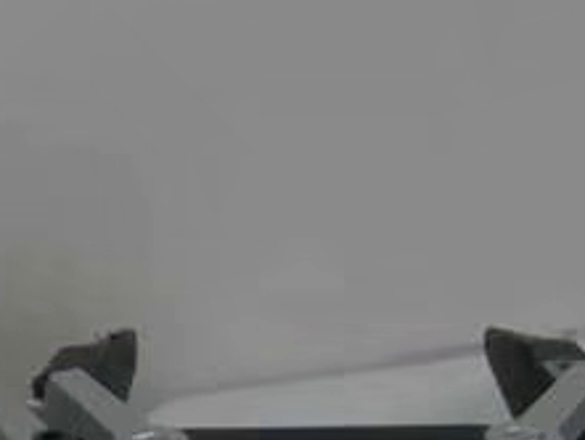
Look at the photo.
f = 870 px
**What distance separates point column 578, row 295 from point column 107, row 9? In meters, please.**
0.449 meters

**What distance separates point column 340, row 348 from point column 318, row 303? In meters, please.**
0.043 meters

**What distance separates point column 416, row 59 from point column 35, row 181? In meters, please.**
0.350 meters

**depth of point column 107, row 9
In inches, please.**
28.1 inches

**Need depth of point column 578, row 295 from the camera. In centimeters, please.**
70.7 centimeters

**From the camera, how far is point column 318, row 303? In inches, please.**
29.4 inches

